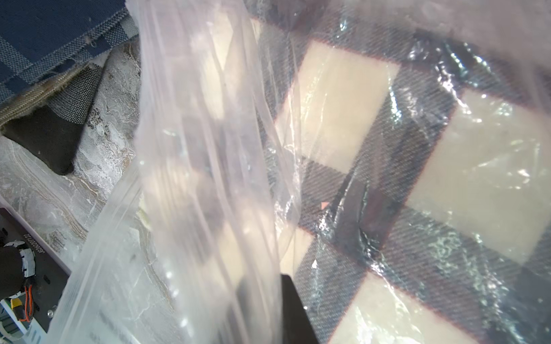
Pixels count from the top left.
[request] How much farther off is the spot at 107,134 than the spot at 385,58 in centimeters? Round it. Number only.
[reply] 12
[request] How far is the spot at 329,65 from where the picture was taken in centimeters? Round it. Number only.
[reply] 16
[request] From this vantage point, how far off is the spot at 457,218 in centimeters? Round it. Number only.
[reply] 16
[request] Judging by depth only, is the spot at 41,132 nearer to the viewer than the spot at 9,9? (yes/no)
[reply] No
[request] How far into the scene is the spot at 430,219, counting from the camera in centimeters? Round it. Number only.
[reply] 16
[request] Could you tell me how far apart the spot at 329,65 and the spot at 9,9 really are in centimeters? Round it. Number only.
[reply] 29
[request] Work out how far the spot at 41,132 is from the spot at 430,219. In centimeters, please. Round it. Number only.
[reply] 43
[request] how far the spot at 107,134 from the spot at 457,218
In centimeters, please. Round it. Number only.
[reply] 36
